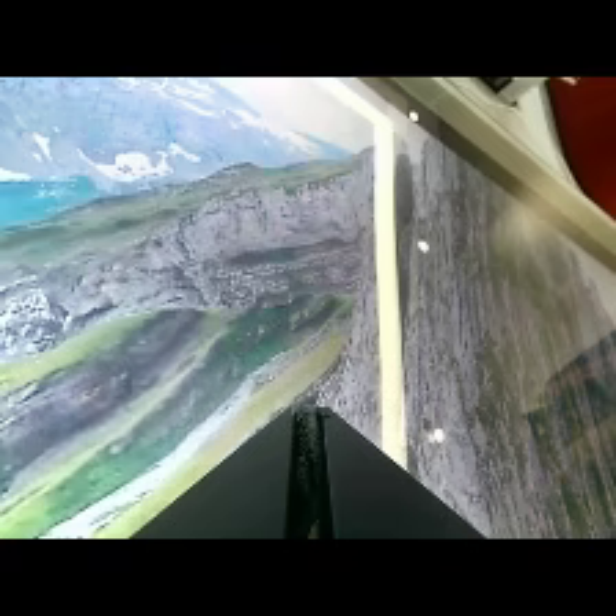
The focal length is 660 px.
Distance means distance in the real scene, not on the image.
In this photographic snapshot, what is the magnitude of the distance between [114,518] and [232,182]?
0.912ft

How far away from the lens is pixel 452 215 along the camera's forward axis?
2.470ft

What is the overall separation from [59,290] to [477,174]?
1.998 feet

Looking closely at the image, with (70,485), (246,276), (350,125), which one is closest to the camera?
(70,485)

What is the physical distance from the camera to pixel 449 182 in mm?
783

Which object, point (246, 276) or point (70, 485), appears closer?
point (70, 485)

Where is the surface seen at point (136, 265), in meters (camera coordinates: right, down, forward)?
(-0.100, -0.035, 0.432)

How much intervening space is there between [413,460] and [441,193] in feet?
1.15

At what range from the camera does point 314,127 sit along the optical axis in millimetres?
636

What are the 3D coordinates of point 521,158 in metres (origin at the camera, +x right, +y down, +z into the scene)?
(0.321, -0.222, 0.913)

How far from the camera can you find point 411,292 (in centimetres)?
63.2

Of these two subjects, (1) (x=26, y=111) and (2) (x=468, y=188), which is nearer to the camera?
(1) (x=26, y=111)

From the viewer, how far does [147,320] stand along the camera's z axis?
0.42 metres

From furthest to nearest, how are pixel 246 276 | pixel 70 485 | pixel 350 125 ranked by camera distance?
pixel 350 125 → pixel 246 276 → pixel 70 485

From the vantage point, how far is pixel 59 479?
0.34 m

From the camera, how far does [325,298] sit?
545 mm

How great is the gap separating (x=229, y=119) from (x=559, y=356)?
48.8 cm

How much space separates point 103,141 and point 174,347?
152mm

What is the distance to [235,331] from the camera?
18.28 inches

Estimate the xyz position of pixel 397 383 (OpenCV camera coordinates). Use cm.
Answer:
(9.2, 5.5, 56.0)

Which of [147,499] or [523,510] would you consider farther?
[523,510]

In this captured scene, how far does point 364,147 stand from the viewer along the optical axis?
0.68m

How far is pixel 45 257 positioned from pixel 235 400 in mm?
150
